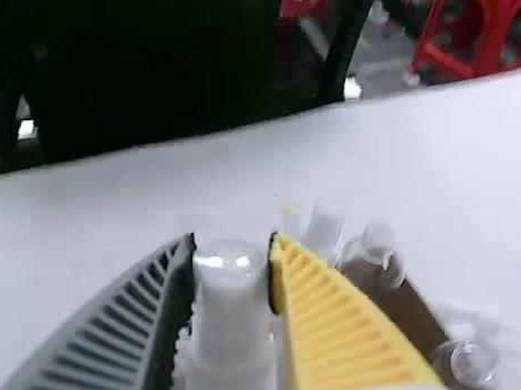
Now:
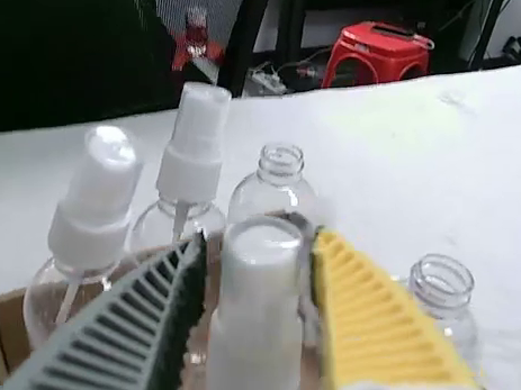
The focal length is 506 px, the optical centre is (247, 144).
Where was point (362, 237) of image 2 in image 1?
[442, 249]
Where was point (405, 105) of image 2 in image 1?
[502, 105]
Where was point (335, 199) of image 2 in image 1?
[423, 209]
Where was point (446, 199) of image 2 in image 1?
out of view
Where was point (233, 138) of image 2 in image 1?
[337, 139]
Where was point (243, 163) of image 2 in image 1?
[345, 167]
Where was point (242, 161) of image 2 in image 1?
[344, 164]
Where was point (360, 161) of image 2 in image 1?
[450, 169]
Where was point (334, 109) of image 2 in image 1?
[431, 109]
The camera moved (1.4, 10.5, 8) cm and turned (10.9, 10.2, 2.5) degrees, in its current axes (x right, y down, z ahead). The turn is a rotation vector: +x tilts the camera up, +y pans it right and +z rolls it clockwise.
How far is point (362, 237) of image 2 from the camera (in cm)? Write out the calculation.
Same point in image 1: (442, 249)
Lens distortion: small
With the camera's turn undone = (442, 249) rotated by (-10.9, -10.2, -2.5) degrees = (358, 339)
Shift in y = 339 - 237 = 102 px
Pixels from centre = 339 - 144 = 195 px
Depth = (focal length * move down - pixels from centre * move ahead) / shift = (506 * 10.5 - 195 * 8) / 102 = (5313 - 1560) / 102 = 3753 / 102 = 36.8 cm
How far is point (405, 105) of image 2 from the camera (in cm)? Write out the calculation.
Same point in image 1: (502, 105)
Lens distortion: small
With the camera's turn undone = (502, 105) rotated by (-10.9, -10.2, -2.5) degrees = (398, 193)
Shift in y = 193 - 105 = 88 px
Pixels from centre = 193 - 144 = 49 px
Depth = (focal length * move down - pixels from centre * move ahead) / shift = (506 * 10.5 - 49 * 8) / 88 = (5313 - 392) / 88 = 4921 / 88 = 55.9 cm
